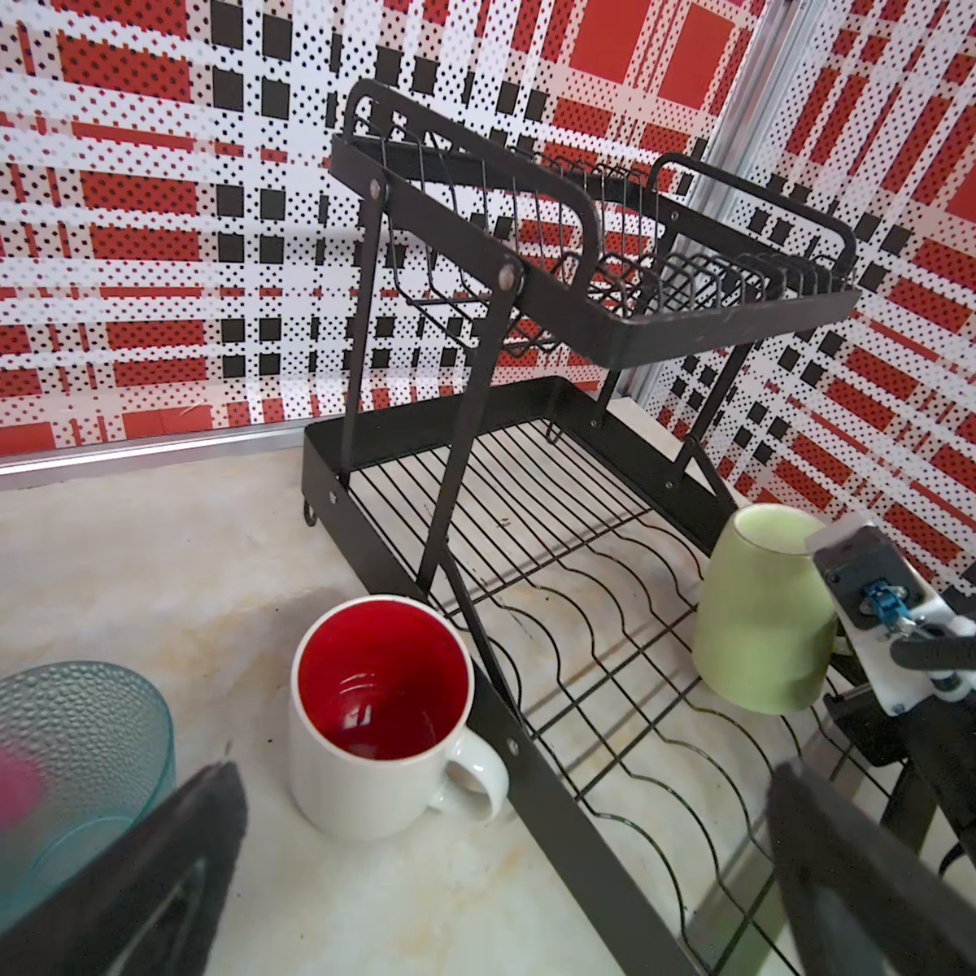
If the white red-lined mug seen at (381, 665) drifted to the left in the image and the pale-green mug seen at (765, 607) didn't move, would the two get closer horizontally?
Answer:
No.
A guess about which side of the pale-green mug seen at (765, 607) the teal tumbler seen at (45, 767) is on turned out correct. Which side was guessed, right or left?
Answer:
Left.
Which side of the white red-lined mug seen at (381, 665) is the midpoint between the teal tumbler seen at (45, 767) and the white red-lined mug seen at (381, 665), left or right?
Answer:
Left.
